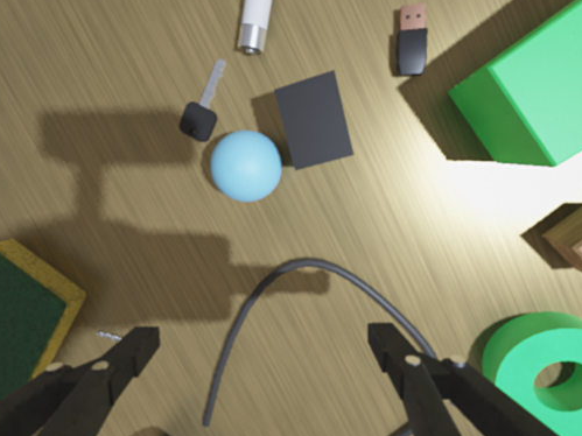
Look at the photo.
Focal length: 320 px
point-to-point distance the block at (314, 120)–the USB stick at (412, 41) (inches): 2.7
measured depth of the battery at (254, 22) (inches): 6.7
camera depth of the bolt at (109, 336) (inches): 9.5
